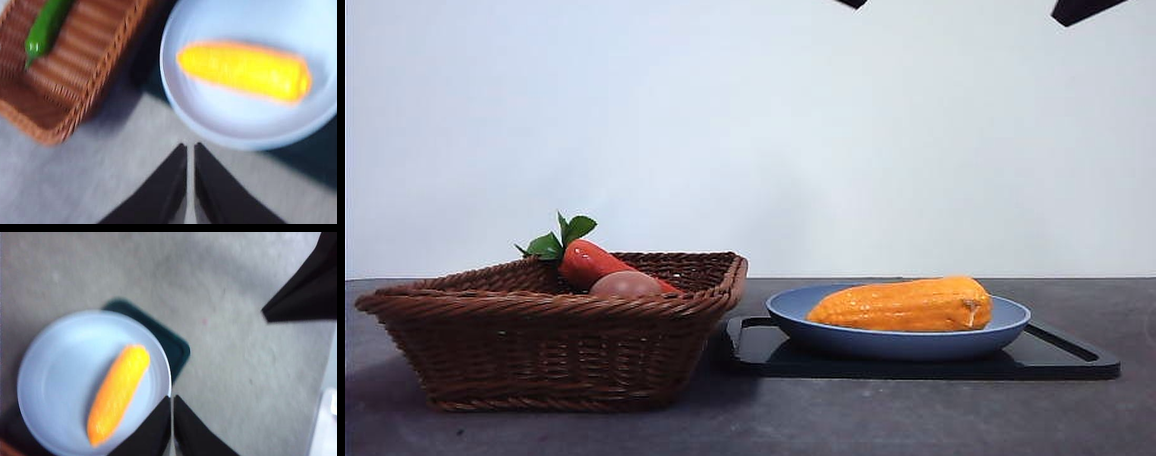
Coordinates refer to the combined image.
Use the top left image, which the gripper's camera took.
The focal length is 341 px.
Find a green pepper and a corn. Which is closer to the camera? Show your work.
Green pepper: at (52, 16), depth ~ 44.1 cm
Corn: at (244, 69), depth ~ 31.3 cm
Compare the depths: 31.3 < 44.1
Closer to the camera: corn
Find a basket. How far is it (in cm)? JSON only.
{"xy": [92, 42], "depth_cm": 43.6}
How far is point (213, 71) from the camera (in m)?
0.33
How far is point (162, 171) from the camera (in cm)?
9.6
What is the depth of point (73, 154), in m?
0.40
